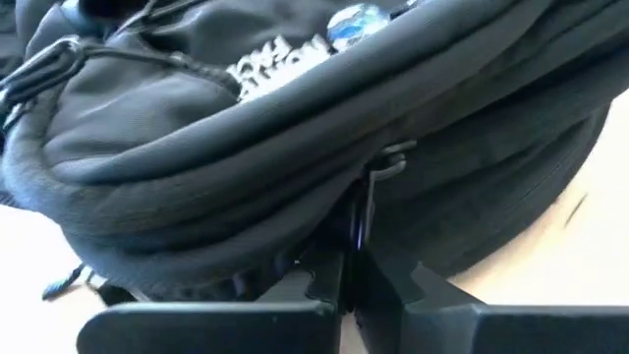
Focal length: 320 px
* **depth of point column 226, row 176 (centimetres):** 7.6
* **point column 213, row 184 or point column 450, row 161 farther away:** point column 450, row 161
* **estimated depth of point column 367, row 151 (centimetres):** 8.4
